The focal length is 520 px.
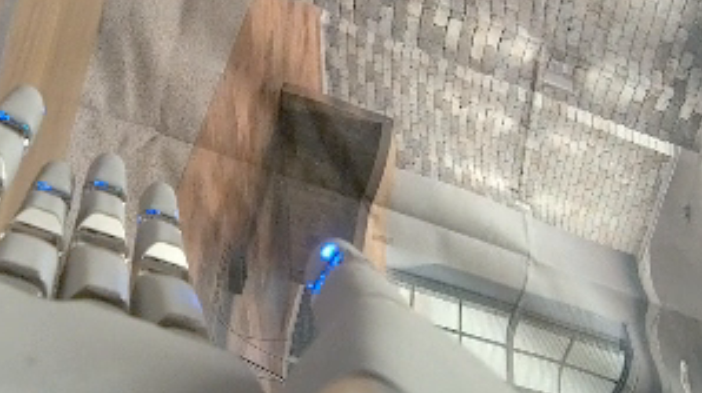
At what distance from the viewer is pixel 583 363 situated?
0.648 meters

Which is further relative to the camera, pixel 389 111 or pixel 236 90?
pixel 389 111

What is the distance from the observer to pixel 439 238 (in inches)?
23.22

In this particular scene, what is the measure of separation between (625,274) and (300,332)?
0.375 metres

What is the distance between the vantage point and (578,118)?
686 mm

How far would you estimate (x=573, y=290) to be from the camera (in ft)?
2.095

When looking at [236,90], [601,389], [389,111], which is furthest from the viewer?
[601,389]

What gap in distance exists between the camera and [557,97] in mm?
676

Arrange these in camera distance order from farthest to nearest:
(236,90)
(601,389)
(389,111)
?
(601,389) > (389,111) > (236,90)

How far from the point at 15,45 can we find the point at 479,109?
0.511 meters

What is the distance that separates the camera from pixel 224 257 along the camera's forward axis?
49.3 cm

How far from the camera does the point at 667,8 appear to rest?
29.81 inches

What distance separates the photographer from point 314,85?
0.540 metres

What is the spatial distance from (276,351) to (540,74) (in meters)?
0.414

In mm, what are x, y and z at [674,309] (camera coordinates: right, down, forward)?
(336, 113, 710)

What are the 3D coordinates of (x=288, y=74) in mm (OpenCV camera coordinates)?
(-65, -115, 530)

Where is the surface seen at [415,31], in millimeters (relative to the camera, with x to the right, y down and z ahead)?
(62, -166, 604)

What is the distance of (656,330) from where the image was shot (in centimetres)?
69.0

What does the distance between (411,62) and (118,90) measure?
312 millimetres

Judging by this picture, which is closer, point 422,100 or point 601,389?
point 422,100

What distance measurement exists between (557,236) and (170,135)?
42.8 cm

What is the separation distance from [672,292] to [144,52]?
627 millimetres
